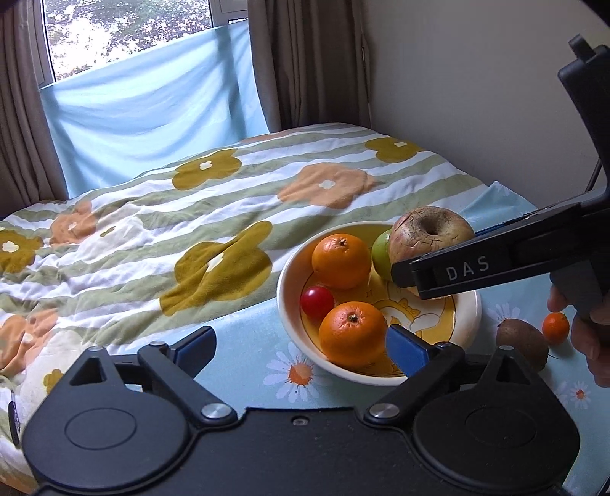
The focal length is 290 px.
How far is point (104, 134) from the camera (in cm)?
105.4
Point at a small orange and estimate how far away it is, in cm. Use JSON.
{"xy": [342, 257], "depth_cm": 27.1}
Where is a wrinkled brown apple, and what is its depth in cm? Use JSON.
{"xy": [424, 229], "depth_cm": 19.1}
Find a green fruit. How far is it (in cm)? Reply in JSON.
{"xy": [380, 255], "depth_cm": 27.9}
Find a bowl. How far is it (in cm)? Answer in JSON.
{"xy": [452, 319], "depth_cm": 25.0}
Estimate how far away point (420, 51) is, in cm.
84.1
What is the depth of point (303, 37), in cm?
103.2
